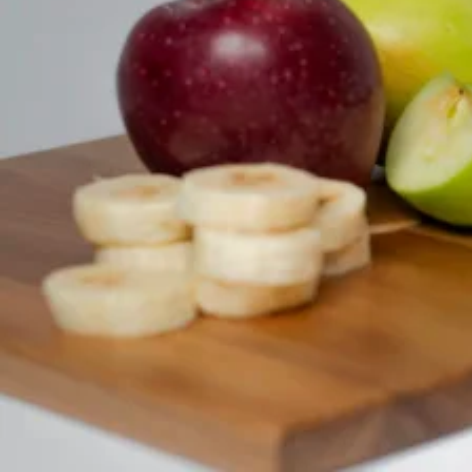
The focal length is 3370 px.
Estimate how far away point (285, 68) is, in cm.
89.0
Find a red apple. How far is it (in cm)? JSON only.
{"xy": [253, 81], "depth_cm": 88.8}
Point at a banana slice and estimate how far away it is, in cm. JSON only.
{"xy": [119, 300], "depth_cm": 82.3}
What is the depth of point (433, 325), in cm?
83.0
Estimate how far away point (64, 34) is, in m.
1.352
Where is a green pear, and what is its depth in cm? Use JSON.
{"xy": [468, 45], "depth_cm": 95.6}
